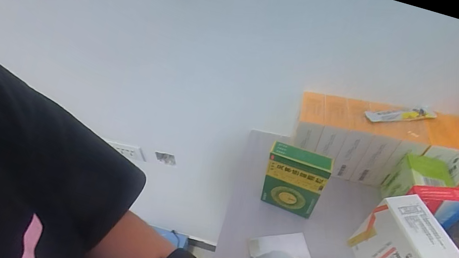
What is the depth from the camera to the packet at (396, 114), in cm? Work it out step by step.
Edge pixels: (365, 117), (435, 113)
True size across the view ≈ 13.0 cm
Size in pixels = √((435 − 365)² + (117 − 113)²) = 70 px
Focal length ≈ 260 px
Distance = focal length × true size ÷ size in pixels = 260 × 13.0 ÷ 70 = 48.3 cm
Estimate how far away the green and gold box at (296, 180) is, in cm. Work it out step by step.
Edge pixels: (305, 150), (284, 209)
True size across the view ≈ 11.1 cm
Size in pixels = √((305 − 284)² + (209 − 150)²) = 63 px
Distance = focal length × true size ÷ size in pixels = 260 × 11.1 ÷ 63 = 45.8 cm
